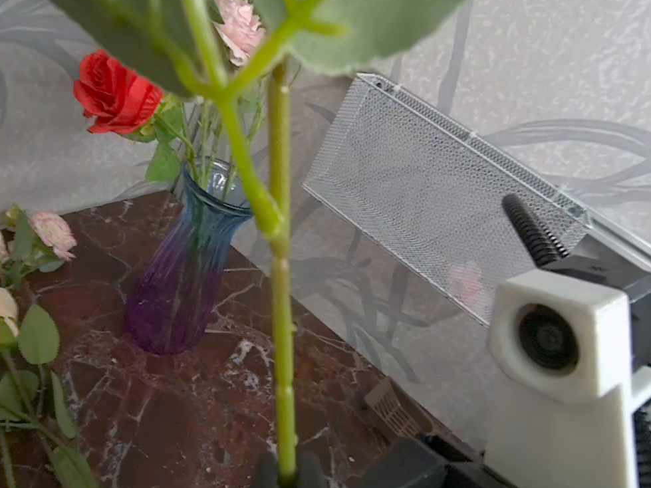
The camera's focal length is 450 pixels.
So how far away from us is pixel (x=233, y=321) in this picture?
667 mm from the camera.

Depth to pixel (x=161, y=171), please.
Close to 379 mm.

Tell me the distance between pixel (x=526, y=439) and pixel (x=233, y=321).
Close to 545 mm.

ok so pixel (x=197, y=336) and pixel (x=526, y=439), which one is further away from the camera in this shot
The farther one is pixel (x=197, y=336).

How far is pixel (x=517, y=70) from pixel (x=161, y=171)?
Straight line: 520 mm.

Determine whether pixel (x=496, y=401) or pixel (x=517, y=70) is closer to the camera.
pixel (x=496, y=401)

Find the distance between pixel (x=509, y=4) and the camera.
Looks like 630 mm.

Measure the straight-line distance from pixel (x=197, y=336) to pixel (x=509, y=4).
Just about 599 mm.

